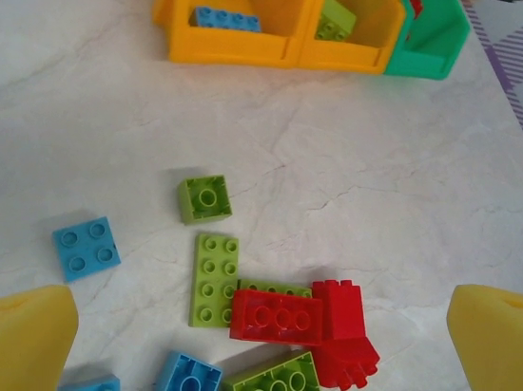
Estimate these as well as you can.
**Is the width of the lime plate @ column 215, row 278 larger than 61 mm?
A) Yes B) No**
B) No

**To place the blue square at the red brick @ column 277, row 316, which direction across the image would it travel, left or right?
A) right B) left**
A) right

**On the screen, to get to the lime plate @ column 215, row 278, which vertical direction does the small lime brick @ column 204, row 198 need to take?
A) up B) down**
B) down

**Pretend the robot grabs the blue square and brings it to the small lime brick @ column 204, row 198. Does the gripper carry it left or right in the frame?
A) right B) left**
A) right

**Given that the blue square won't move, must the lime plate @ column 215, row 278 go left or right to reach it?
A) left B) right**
A) left

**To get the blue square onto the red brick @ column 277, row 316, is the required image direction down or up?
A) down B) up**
A) down

